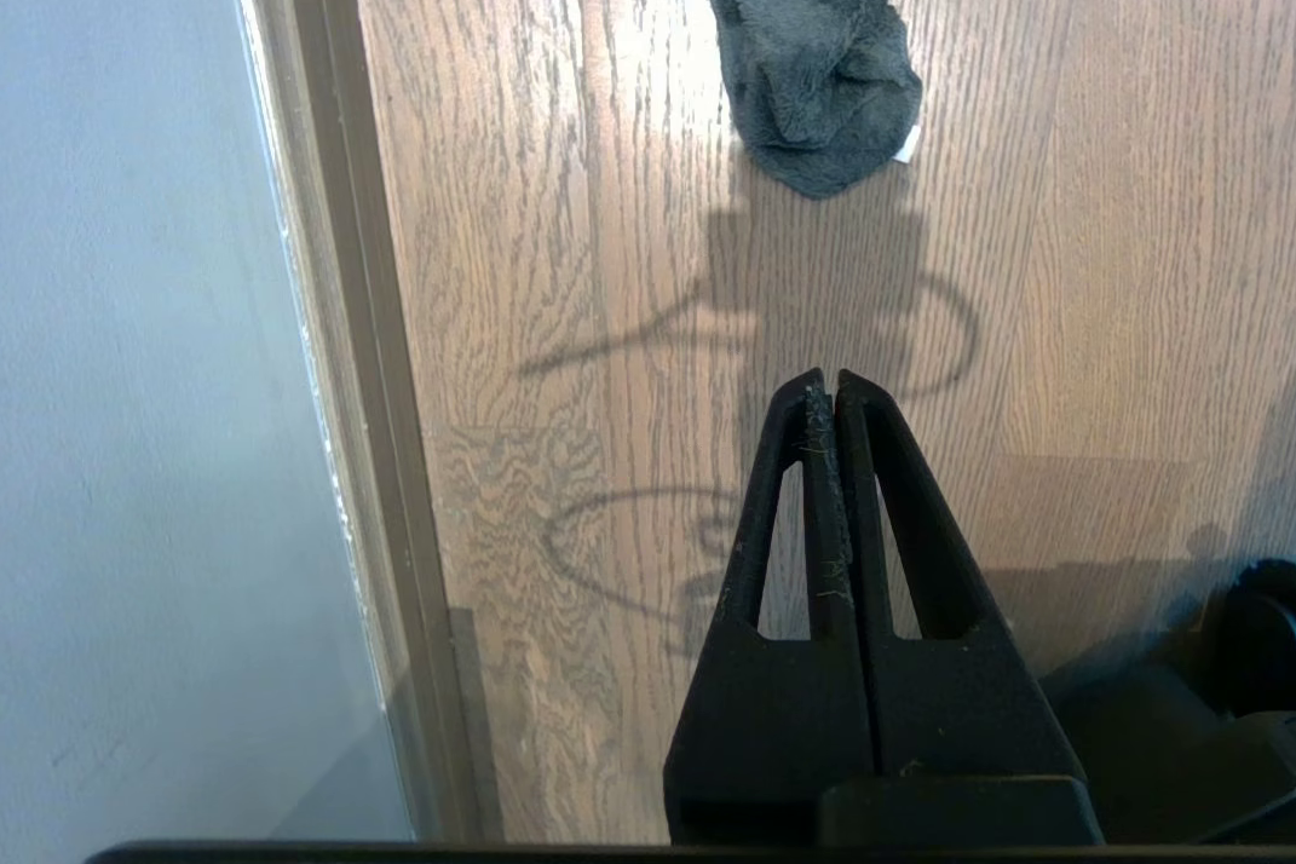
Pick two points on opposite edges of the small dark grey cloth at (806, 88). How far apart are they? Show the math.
Physical span ≈ 9.5 cm
Edge pixels: (731, 101), (912, 71)
Apparent span = sqrt((912 - 731)^2 + (101 - 71)^2) = 183 px
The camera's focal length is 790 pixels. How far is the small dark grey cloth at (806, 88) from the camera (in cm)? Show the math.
Distance = focal length * physical span / apparent span = 790 * 9.5 / 183 = 41.0 cm
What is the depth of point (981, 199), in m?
0.446
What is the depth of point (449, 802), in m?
0.591
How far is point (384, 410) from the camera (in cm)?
46.0
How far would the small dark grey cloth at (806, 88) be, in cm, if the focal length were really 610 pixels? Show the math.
Distance = focal length * physical span / apparent span = 610 * 9.5 / 183 = 31.7 cm
